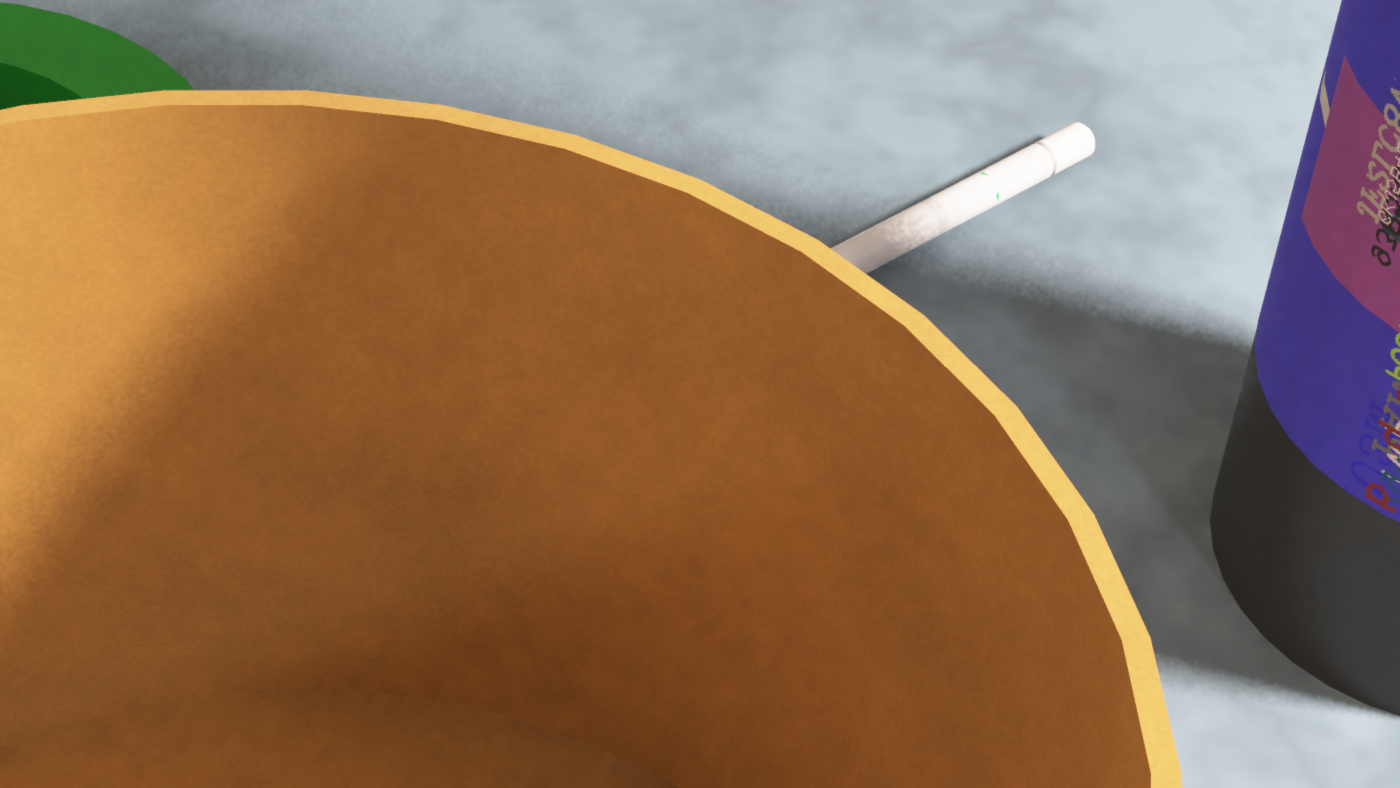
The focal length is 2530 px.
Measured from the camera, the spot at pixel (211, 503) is 36 cm away.
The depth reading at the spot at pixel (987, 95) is 51 cm.
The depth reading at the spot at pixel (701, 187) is 31 cm.
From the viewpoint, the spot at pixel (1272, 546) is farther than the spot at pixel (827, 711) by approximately 6 cm.
